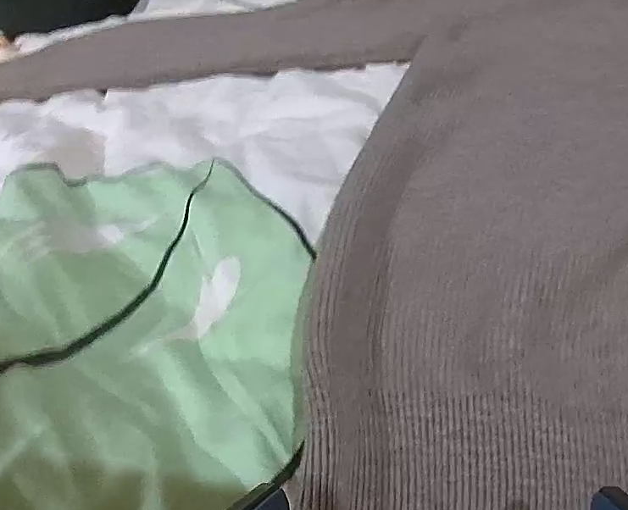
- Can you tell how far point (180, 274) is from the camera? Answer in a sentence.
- It's 0.294 m away.
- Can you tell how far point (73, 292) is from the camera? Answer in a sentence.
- It's 0.251 m away.
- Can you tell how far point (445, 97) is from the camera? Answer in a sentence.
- It's 0.347 m away.
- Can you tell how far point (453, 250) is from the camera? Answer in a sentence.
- It's 0.262 m away.
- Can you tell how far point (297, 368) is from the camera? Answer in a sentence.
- It's 0.220 m away.
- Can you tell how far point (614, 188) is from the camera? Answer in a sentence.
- It's 0.277 m away.
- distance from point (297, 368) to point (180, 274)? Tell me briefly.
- About 0.099 m apart.
